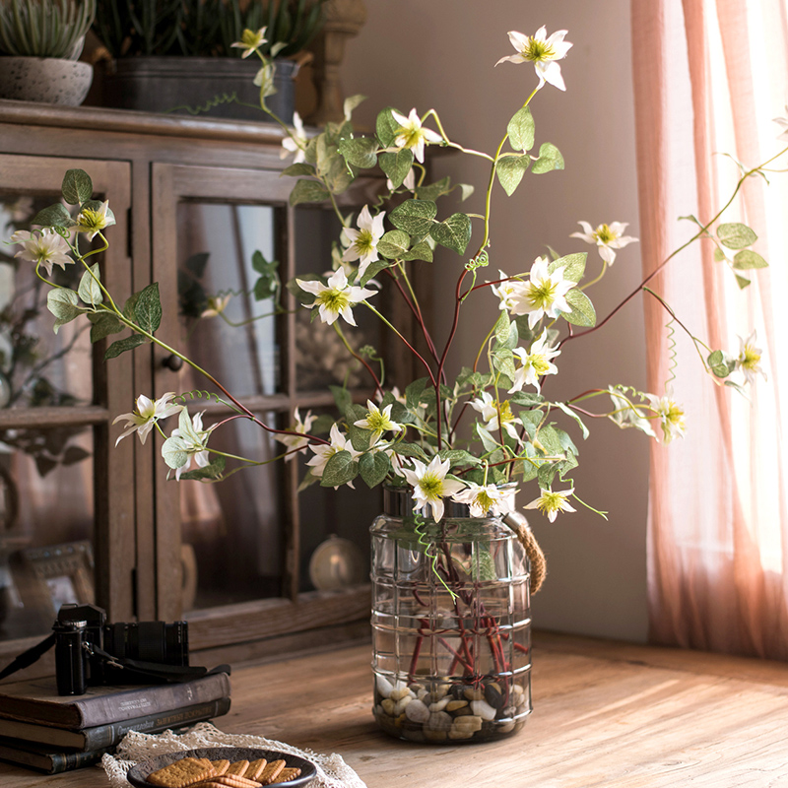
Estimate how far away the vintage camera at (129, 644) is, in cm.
196.1
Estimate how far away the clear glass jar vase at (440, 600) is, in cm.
192.2
